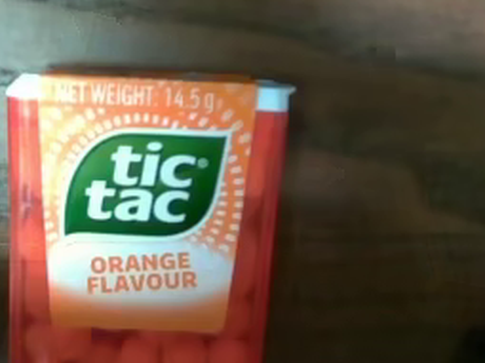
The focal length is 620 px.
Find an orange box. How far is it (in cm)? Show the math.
Pixel: (147, 152)
Edge pixels: (10, 275), (269, 275)
Span in the image = 269 - 10 = 259 px
Real span ≈ 3.7 cm
Distance from the camera = focal length * real span / span in the image = 620 * 3.7 / 259 = 8.9 cm
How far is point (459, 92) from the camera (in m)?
0.099
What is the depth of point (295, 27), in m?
0.097
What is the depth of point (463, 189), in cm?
10.1
